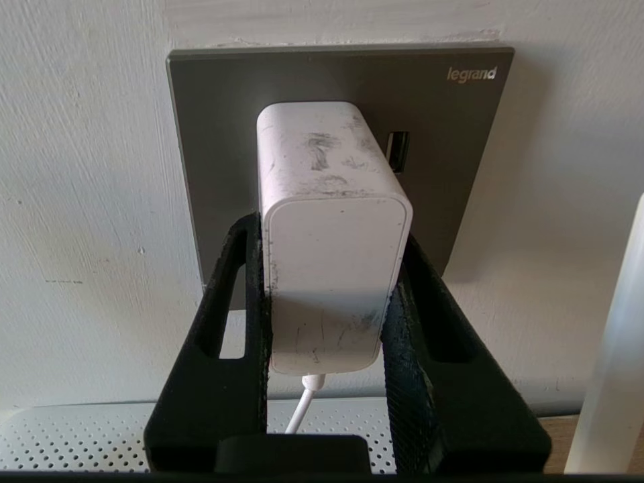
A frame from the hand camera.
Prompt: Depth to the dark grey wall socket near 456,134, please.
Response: 12.8 cm

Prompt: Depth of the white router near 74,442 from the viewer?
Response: 18.1 cm

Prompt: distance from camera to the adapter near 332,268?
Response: 9.3 cm

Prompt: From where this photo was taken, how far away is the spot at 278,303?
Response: 9.8 cm

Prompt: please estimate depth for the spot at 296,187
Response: 8.5 cm

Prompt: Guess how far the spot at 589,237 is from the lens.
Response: 17.4 cm

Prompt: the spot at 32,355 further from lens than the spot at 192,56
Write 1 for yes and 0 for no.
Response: 1

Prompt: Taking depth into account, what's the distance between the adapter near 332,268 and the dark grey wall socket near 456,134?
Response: 6.1 cm

